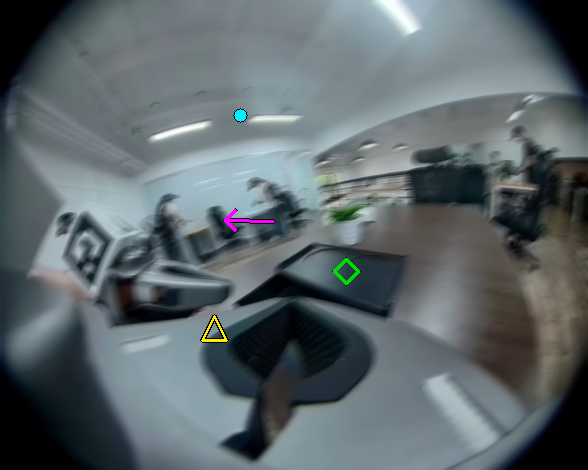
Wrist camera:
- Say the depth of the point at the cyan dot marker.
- 274 cm
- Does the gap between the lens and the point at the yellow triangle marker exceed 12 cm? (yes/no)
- no
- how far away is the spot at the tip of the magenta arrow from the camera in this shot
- 319 cm
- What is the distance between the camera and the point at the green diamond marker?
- 25 cm
